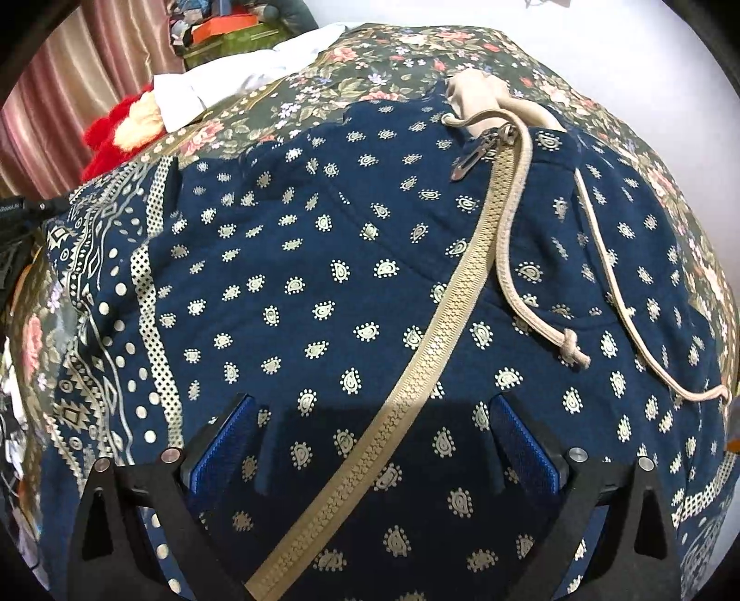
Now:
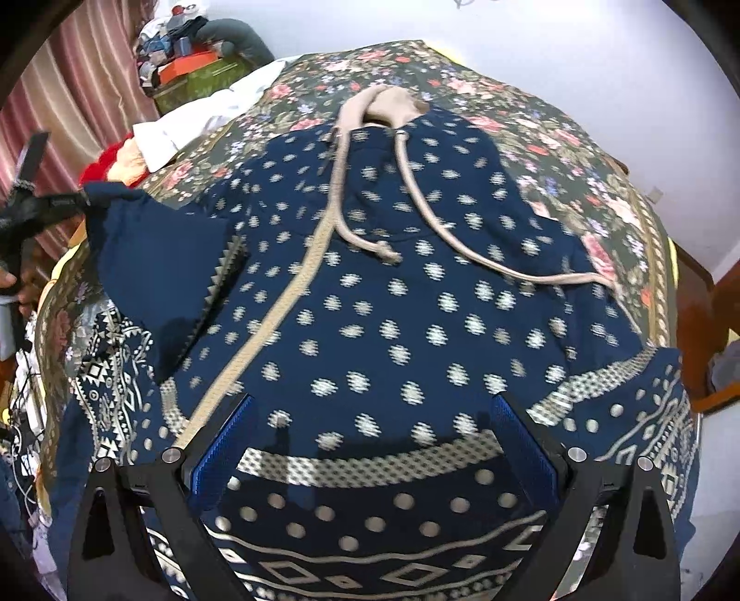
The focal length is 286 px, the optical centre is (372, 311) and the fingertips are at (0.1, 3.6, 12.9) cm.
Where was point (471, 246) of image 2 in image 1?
[650, 347]
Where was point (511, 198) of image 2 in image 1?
[680, 283]
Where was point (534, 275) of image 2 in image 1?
[691, 391]
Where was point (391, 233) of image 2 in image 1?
[575, 315]
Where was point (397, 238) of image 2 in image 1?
[581, 325]
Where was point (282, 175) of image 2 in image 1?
[377, 159]
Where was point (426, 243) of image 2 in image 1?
[610, 337]
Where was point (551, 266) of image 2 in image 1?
[701, 379]
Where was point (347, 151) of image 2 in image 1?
[529, 161]
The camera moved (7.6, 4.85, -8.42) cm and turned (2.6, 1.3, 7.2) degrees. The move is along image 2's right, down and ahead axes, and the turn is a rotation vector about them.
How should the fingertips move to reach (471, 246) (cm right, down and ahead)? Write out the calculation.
Match in image 1: (650, 347)
Lens distortion: too large to triangulate
Depth: about 18.0 cm
Right of the camera: about 6.7 cm
Down from the camera: about -4.4 cm
From the fingertips = (right, down, depth) - fingertips = (6.7, -4.4, 18.0) - (0.1, 3.6, 12.9) = (6.6, -8.0, 5.1) cm
Is that point where the fingertips would close? no
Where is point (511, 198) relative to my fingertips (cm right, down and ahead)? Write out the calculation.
Match in image 1: (680, 283)
Lens distortion: too large to triangulate
Depth: about 18.1 cm
Right of the camera: about 10.3 cm
Down from the camera: about -8.4 cm
From the fingertips = (right, down, depth) - fingertips = (10.3, -8.4, 18.1) - (0.1, 3.6, 12.9) = (10.2, -12.0, 5.2) cm
Is that point where the fingertips would close? no
